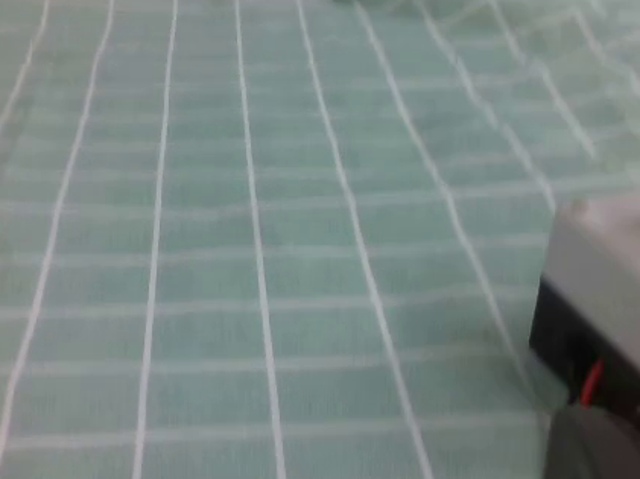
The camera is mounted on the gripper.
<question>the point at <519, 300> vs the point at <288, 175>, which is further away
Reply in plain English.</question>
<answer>the point at <288, 175></answer>
